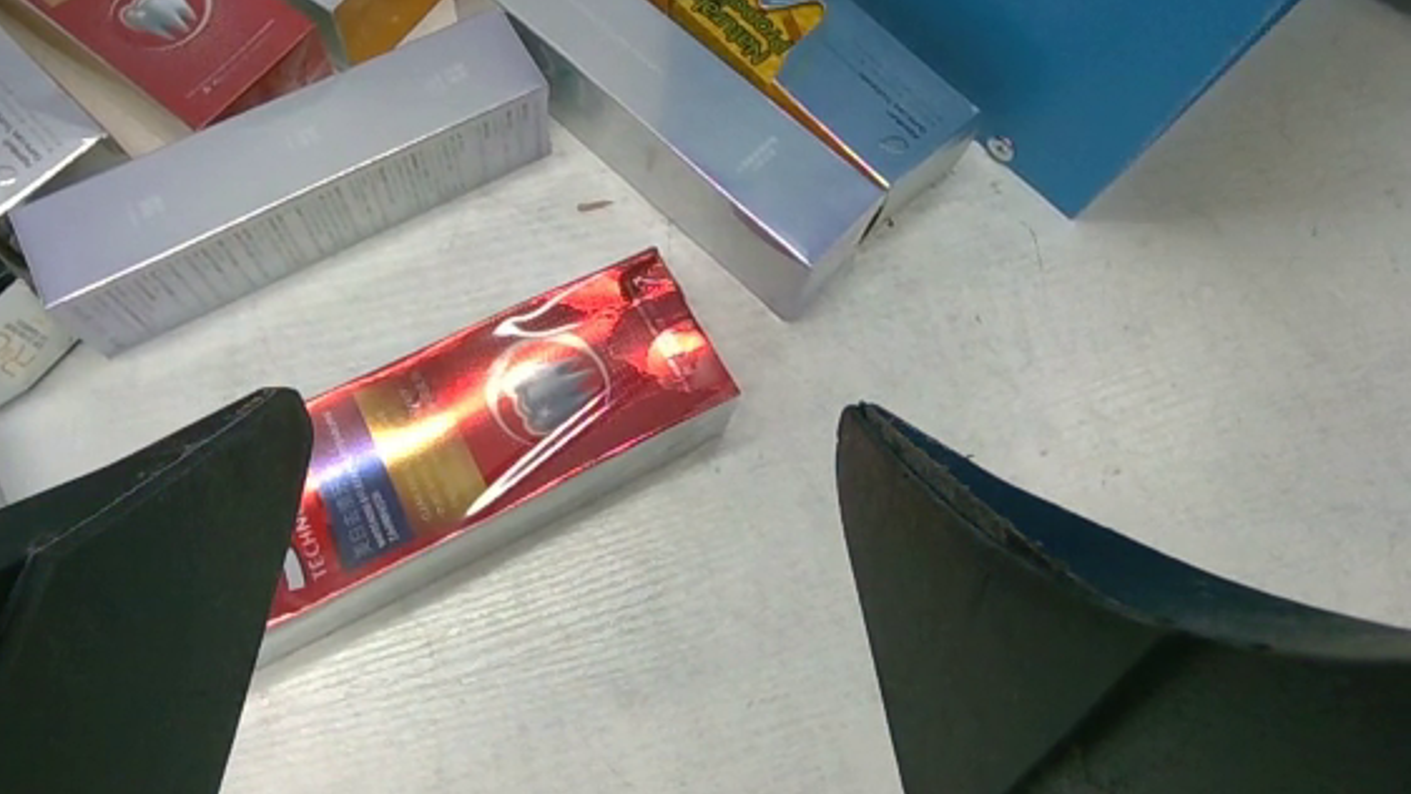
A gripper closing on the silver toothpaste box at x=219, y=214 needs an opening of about 5 cm.
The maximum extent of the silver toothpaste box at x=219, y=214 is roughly 17 cm.
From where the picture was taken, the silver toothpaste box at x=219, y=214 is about 30 cm away.
